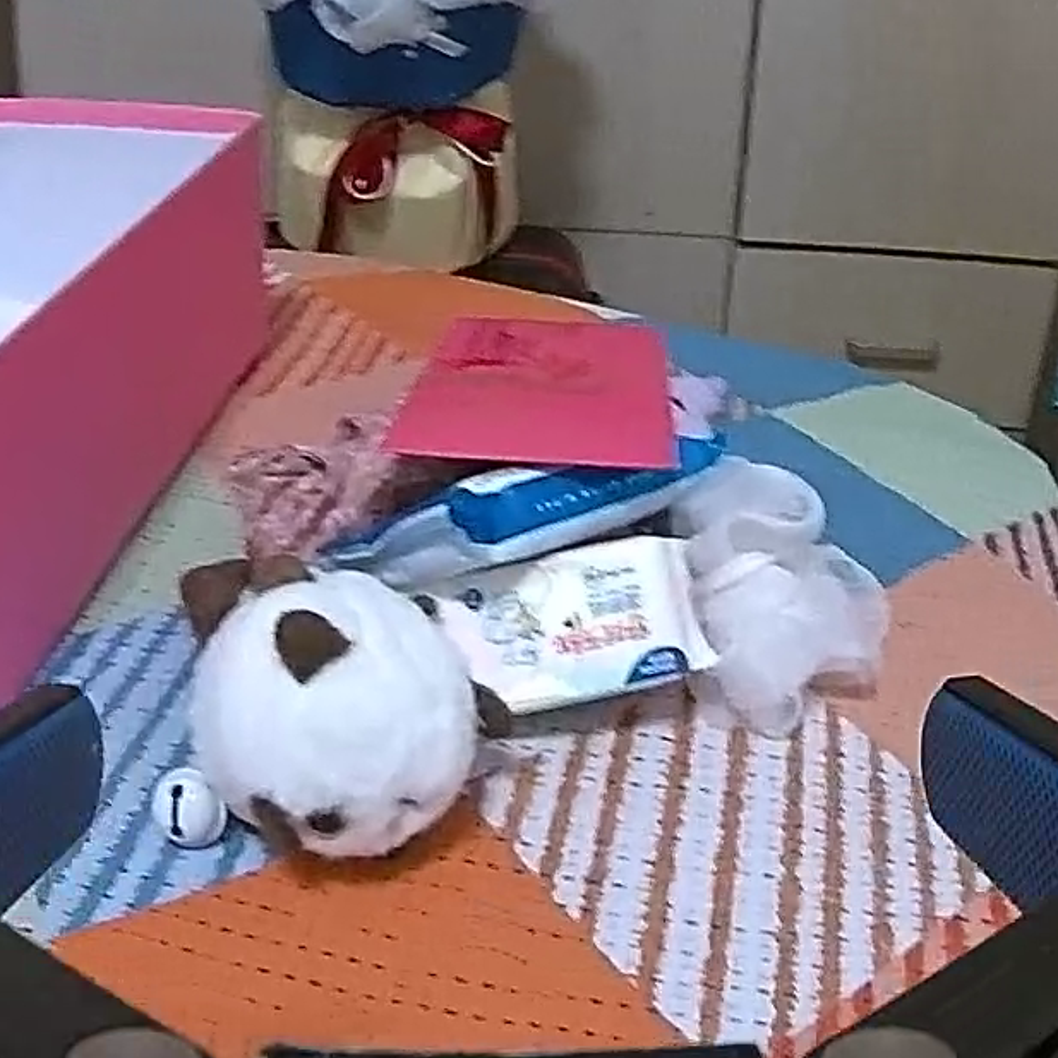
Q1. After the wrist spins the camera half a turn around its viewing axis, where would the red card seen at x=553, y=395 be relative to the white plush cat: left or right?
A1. left

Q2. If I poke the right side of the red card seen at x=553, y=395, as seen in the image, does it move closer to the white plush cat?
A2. yes

